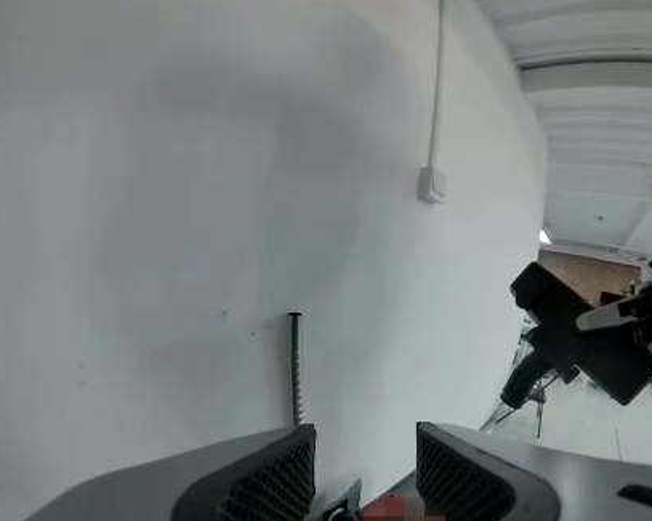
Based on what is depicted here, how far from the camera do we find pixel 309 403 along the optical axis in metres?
0.54

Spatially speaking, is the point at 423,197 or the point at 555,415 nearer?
the point at 423,197

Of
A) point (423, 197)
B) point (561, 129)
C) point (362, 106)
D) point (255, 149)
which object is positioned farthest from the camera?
point (561, 129)

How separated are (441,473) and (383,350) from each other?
0.64 meters

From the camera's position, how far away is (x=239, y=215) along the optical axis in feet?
1.40

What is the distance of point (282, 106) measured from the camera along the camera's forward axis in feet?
1.47

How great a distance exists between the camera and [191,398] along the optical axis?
0.39 meters

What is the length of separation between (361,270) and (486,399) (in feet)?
6.09

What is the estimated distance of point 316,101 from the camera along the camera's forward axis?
0.48m

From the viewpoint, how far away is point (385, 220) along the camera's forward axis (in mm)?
622

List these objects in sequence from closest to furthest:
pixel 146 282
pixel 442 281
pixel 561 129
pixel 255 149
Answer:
pixel 146 282 < pixel 255 149 < pixel 442 281 < pixel 561 129

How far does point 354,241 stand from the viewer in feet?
1.88

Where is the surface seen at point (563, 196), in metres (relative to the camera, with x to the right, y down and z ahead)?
(3.348, -1.114, 2.540)

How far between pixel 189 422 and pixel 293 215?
454 millimetres

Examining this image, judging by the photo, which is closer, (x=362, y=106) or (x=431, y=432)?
(x=431, y=432)

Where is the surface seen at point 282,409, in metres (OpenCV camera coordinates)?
(-0.111, 0.340, 0.495)

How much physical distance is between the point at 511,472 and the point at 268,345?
1.565ft

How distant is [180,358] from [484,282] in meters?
1.26

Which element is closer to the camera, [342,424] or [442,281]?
[342,424]

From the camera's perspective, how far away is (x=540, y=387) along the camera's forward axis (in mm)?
1568

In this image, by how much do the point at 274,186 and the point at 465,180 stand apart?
0.75m

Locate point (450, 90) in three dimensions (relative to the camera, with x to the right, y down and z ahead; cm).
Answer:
(41.8, -63.5, 73.6)

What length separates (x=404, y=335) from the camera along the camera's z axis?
2.376 ft
